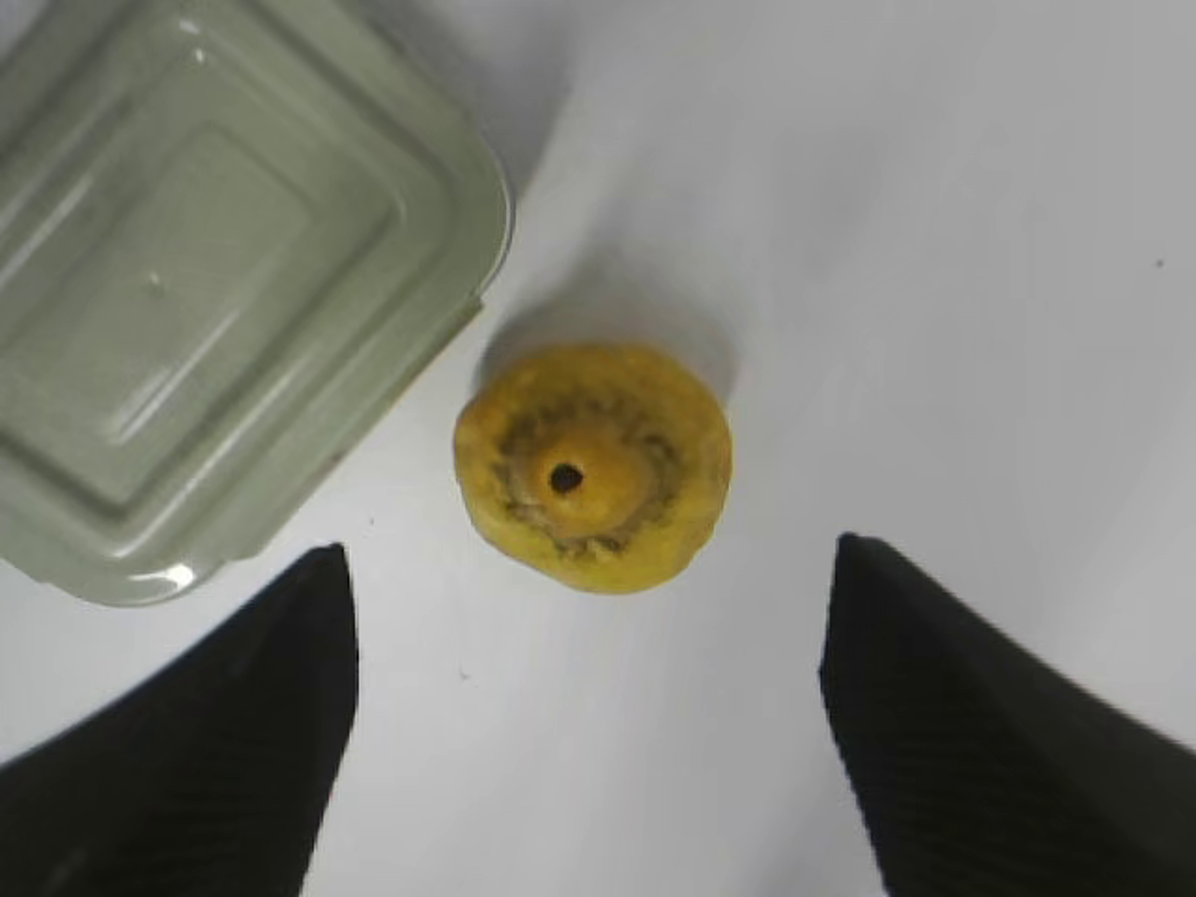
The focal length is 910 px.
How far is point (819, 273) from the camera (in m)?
0.276
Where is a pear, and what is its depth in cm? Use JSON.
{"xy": [593, 468], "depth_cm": 19.1}
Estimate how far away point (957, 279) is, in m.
0.282
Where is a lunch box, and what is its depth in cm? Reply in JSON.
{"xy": [208, 283], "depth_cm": 20.0}
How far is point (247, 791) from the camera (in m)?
0.086
